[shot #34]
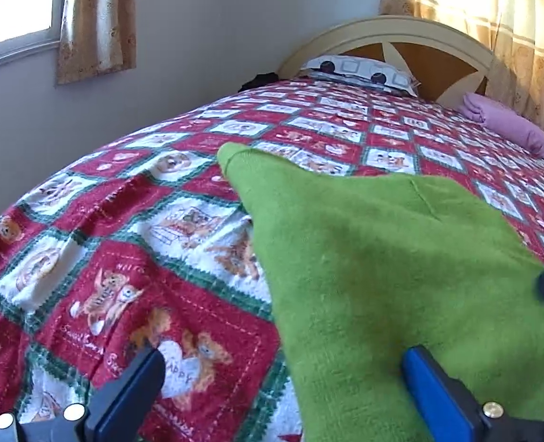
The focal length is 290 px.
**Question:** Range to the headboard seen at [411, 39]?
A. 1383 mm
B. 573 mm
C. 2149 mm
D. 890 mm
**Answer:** A. 1383 mm

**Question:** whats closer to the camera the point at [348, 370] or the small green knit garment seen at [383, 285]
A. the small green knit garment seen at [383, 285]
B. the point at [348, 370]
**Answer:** B. the point at [348, 370]

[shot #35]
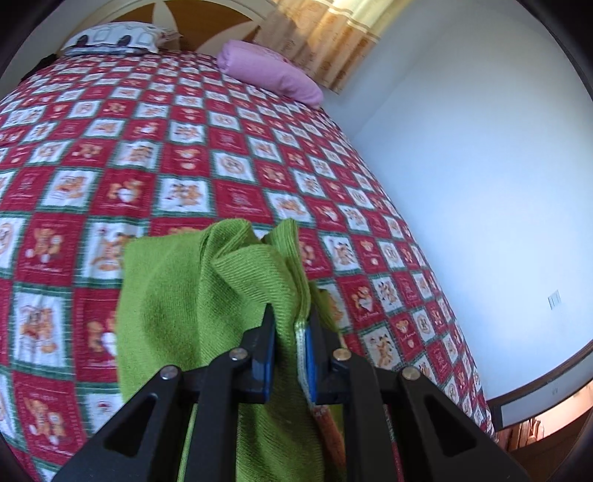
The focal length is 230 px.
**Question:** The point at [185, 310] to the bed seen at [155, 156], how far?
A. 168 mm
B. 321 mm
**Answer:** B. 321 mm

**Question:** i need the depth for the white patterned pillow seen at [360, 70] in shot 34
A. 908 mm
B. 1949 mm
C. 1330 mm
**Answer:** C. 1330 mm

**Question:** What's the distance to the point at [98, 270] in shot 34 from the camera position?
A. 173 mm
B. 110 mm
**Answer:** A. 173 mm

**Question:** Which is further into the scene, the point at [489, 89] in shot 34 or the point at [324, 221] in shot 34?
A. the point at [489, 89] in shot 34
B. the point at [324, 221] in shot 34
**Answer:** A. the point at [489, 89] in shot 34

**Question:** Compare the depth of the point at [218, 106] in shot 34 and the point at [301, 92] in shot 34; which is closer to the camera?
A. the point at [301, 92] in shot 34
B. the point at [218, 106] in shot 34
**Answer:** B. the point at [218, 106] in shot 34

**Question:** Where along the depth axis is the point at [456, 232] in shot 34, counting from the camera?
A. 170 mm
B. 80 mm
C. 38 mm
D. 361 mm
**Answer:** A. 170 mm

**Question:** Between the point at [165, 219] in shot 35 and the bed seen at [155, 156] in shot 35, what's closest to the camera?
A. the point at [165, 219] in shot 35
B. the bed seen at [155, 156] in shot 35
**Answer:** A. the point at [165, 219] in shot 35

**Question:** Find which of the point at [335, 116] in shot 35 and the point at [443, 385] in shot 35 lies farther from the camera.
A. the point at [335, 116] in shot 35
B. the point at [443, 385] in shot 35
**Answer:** A. the point at [335, 116] in shot 35

